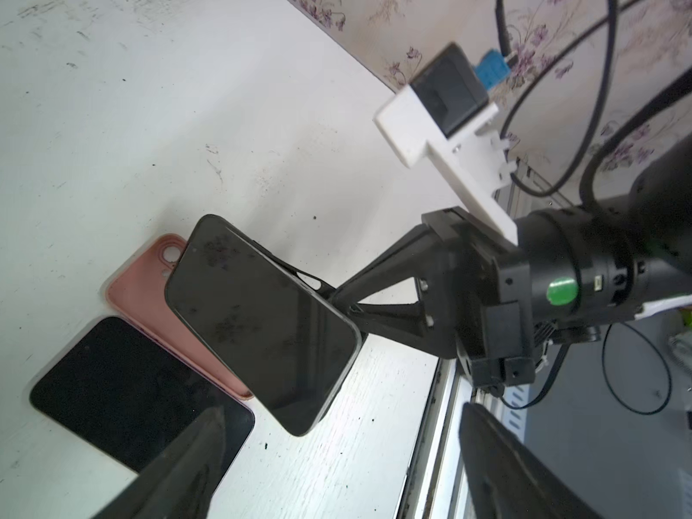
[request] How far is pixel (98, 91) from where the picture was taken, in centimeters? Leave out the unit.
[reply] 29.0
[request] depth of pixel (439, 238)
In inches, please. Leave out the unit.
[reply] 6.1
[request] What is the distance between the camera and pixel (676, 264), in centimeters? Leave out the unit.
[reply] 12.8
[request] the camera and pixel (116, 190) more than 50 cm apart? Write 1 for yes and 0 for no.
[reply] 0
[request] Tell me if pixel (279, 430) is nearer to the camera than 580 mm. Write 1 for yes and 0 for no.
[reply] 1
